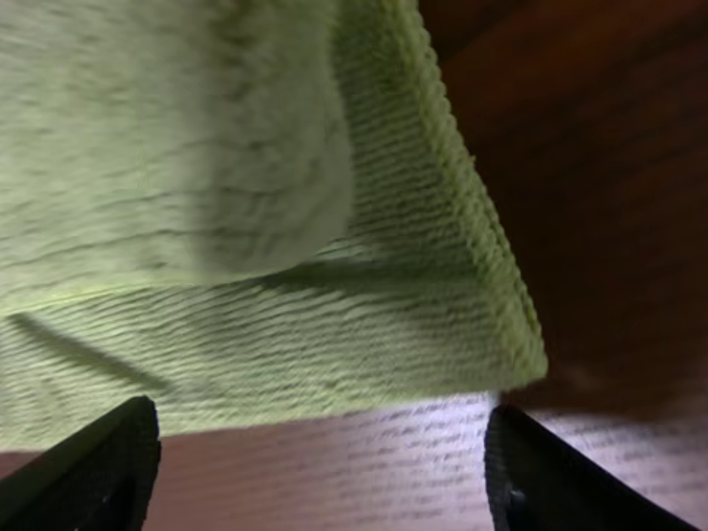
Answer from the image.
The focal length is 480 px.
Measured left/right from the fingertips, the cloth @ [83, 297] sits 6.5 centimeters left.
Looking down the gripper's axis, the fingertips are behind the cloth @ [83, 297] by 4.3 centimeters.
